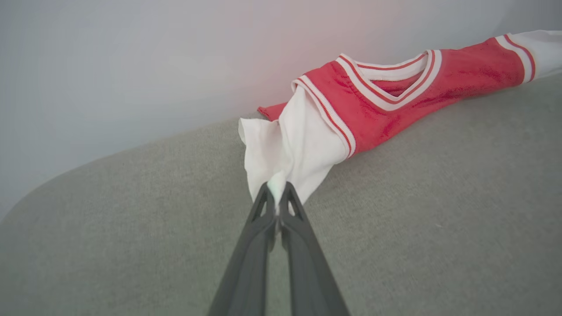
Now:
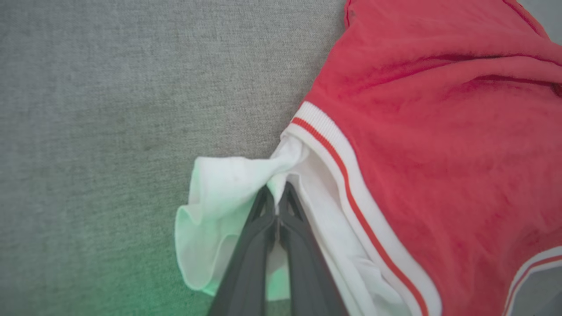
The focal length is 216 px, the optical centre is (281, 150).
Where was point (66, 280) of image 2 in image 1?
out of view
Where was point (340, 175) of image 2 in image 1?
out of view
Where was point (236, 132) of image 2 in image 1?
out of view
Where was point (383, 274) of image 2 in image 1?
out of view
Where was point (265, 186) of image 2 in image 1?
moved
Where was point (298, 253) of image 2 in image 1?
on the gripper
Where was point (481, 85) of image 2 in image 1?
out of view
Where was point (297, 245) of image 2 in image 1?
on the gripper
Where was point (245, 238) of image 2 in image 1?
on the gripper
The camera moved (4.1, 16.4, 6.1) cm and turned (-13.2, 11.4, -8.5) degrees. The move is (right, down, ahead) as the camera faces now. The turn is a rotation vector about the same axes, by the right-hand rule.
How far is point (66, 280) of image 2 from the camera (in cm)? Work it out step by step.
Same point in image 1: out of view, so can't triangulate
Estimated depth ≈ 7.4 cm
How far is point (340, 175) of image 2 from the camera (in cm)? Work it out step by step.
Same point in image 1: out of view, so can't triangulate
Estimated depth ≈ 9.6 cm
